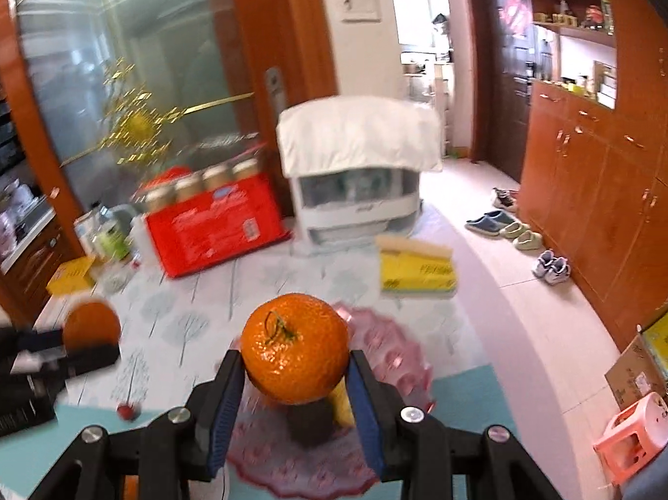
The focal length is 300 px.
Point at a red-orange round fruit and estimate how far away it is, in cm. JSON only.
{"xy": [294, 339], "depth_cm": 10.4}
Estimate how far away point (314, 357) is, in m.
0.10
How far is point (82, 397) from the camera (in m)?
0.43
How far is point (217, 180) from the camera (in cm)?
59.9
